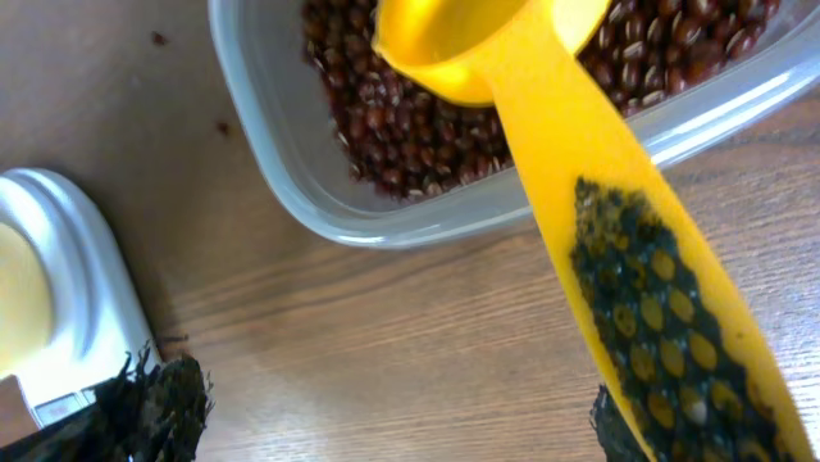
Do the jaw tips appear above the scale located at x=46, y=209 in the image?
no

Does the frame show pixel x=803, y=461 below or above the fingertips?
below

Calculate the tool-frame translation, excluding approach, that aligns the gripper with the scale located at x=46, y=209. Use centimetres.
22.7 to the left / 2.4 down

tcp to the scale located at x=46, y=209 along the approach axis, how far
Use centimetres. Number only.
16.7

